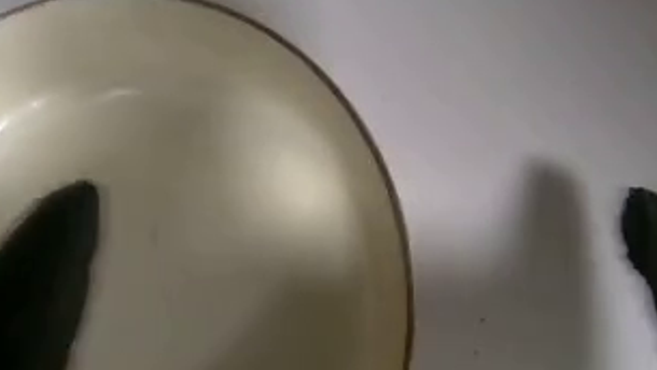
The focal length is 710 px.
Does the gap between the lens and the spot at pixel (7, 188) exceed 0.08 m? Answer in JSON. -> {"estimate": true}
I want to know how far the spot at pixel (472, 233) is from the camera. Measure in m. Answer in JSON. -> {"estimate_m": 0.149}
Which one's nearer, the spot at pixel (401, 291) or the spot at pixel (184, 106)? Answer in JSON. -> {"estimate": "spot at pixel (401, 291)"}
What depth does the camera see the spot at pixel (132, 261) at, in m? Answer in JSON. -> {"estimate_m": 0.167}
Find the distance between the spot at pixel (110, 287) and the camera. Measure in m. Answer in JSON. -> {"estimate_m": 0.166}
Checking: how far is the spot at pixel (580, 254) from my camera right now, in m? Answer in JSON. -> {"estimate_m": 0.142}
